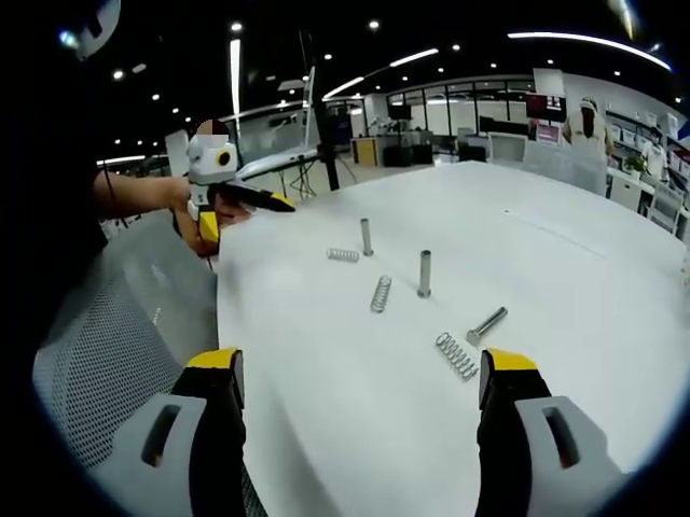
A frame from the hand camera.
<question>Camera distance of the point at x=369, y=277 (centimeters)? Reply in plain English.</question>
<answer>Seen from the camera, the point at x=369, y=277 lies at a depth of 30.8 cm.</answer>
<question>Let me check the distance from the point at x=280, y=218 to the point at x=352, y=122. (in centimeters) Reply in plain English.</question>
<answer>The point at x=280, y=218 and the point at x=352, y=122 sit about 613.4 cm from each other.</answer>
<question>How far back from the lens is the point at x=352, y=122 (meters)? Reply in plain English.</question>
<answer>In this image, the depth of the point at x=352, y=122 is roughly 5.599 m.</answer>
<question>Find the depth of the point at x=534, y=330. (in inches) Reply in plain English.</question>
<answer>The point at x=534, y=330 appears at a camera distance of 6.9 in.</answer>
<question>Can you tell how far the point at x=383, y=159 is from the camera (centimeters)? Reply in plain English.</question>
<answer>The point at x=383, y=159 sits 506.1 cm from the camera.</answer>
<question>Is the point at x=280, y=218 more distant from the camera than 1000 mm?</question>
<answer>Nope.</answer>
